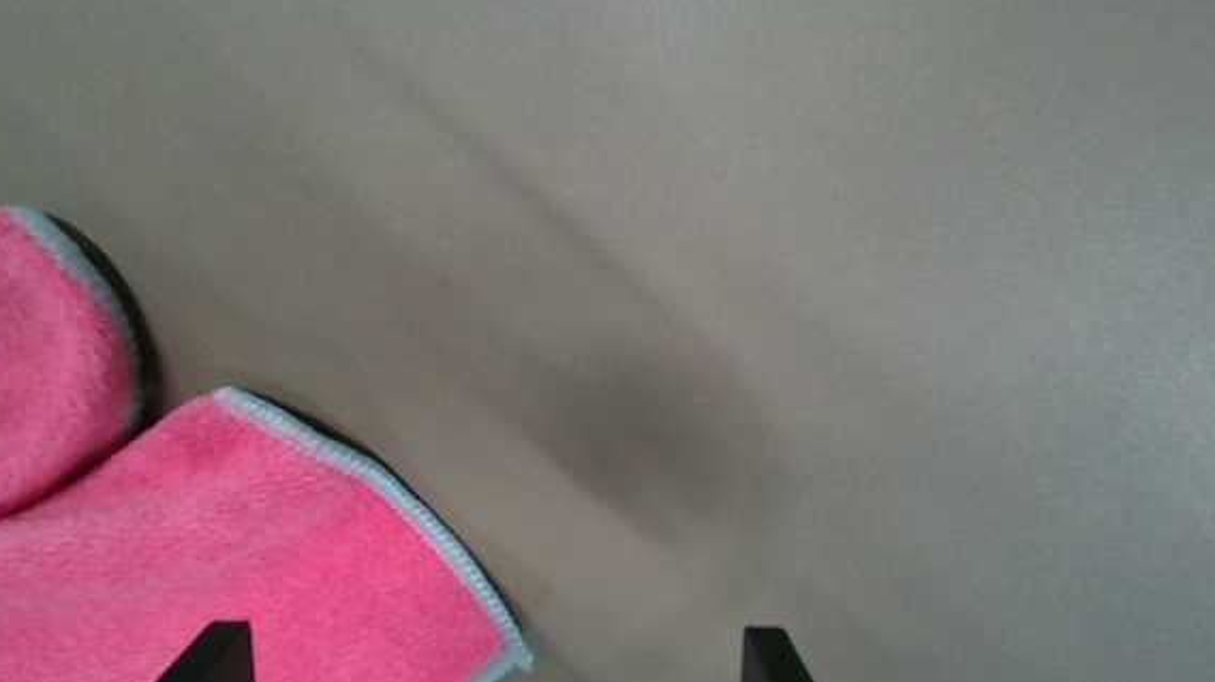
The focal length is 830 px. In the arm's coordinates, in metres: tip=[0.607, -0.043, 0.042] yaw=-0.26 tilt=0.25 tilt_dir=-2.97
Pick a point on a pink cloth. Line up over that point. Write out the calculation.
Pink cloth: pixel (7, 349)
Where the gripper would land: (558, 537)
Error right in the picture ≈ -0.148 m
Error up in the picture ≈ 0.046 m
Picture right, in the arm's axes = (cos(yaw), sin(yaw)) = (cos(-0.26), sin(-0.26)) = (0.966, -0.257)
Picture up, in the arm's axes = (-sin(yaw), cos(yaw)) = (0.257, 0.966)
Move = error right × picture right + error up × picture up = -0.148 × (0.966, -0.257) + 0.046 × (0.257, 0.966) = (-0.131, 0.082) m
Goal = tip + move = (0.607, -0.043) + (-0.131, 0.082) = (0.476, 0.039) m
Distance to move = √((-0.131)² + 0.082²) = 0.155 m
Already lined up (within 0.02 m)? 0.155 ≥ 0.02, so no
